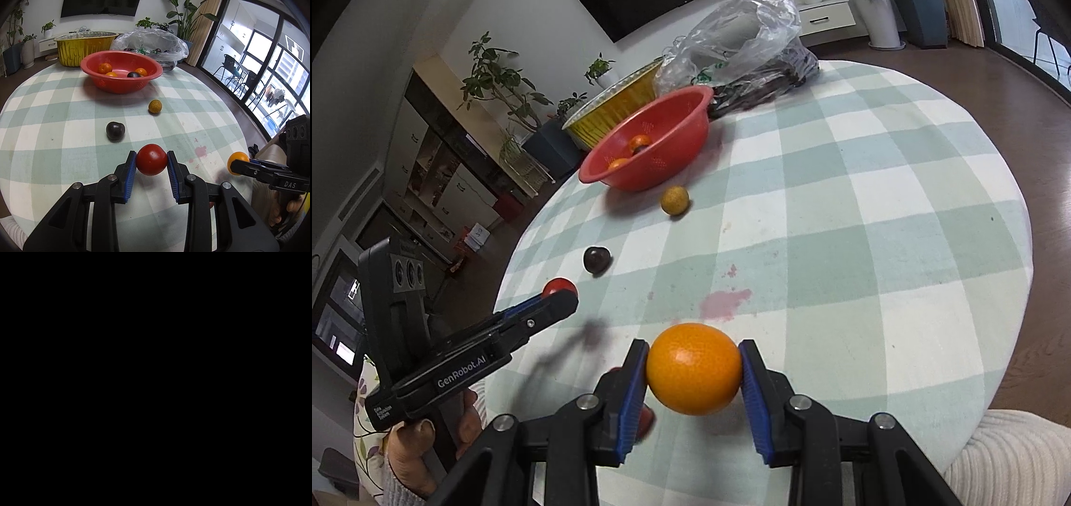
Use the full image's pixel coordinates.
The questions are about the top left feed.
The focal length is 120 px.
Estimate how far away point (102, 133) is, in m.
0.174
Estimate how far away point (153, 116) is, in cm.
23.0
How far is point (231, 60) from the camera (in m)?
1.902
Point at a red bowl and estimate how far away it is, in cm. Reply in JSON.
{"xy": [120, 85], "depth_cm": 21.1}
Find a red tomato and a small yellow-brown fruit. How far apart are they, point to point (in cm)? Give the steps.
Red tomato: at (151, 159), depth: about 10.6 cm
Small yellow-brown fruit: at (155, 106), depth: about 22.2 cm
Difference in the image plane: about 6.6 cm
Depth difference = 22.2 - 10.6 = 11.6 cm
Total distance = sqrt(difference in the image plane^2 + depth difference^2) = sqrt(6.6^2 + 11.6^2) = 13.3 cm
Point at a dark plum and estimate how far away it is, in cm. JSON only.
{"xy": [115, 130], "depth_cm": 16.4}
